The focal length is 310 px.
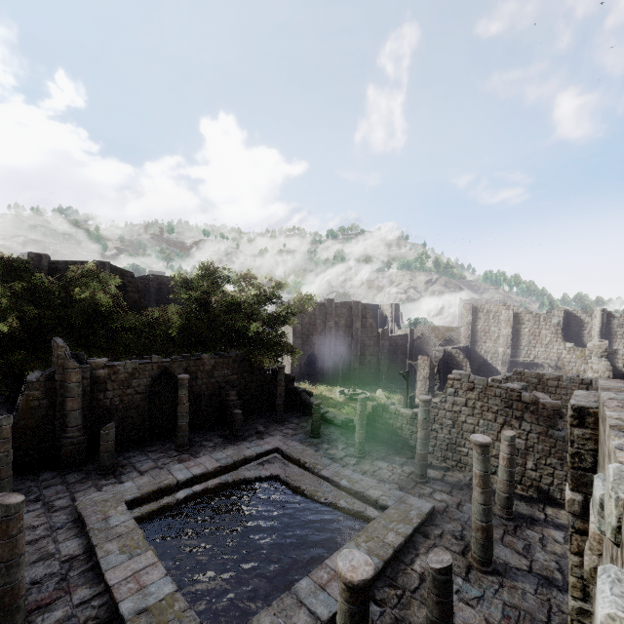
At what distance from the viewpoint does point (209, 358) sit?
67.7 ft

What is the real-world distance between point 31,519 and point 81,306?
10763mm

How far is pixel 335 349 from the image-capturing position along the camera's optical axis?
46.3m

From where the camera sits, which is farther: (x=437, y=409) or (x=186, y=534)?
(x=437, y=409)

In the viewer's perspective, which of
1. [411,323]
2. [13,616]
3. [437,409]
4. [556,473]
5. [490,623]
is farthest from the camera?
[411,323]

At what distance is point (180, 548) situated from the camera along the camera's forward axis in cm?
1039

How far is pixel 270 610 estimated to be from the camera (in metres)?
7.83

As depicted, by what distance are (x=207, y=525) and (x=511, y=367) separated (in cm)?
4297

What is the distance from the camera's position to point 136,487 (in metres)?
12.6

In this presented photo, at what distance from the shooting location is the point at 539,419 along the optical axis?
45.2ft

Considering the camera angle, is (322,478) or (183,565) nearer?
(183,565)

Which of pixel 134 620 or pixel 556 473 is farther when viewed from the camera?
pixel 556 473

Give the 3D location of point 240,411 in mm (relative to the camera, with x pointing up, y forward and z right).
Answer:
(-6186, 19312, -4436)

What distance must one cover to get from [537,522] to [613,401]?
1152 centimetres

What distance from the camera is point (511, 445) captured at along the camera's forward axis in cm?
1222

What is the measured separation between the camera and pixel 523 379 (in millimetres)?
24219

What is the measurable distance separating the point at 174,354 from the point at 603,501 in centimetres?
2228

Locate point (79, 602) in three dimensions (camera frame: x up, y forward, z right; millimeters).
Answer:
(-7517, 8086, -6027)

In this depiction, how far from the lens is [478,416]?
15.5m

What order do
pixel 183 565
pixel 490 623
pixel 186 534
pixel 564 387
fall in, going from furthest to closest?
pixel 564 387 > pixel 186 534 > pixel 183 565 > pixel 490 623

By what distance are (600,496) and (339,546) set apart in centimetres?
1042

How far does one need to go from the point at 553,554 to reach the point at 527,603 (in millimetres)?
2877

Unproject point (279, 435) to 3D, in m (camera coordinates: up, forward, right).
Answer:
(-7.77, 19.66, -2.06)
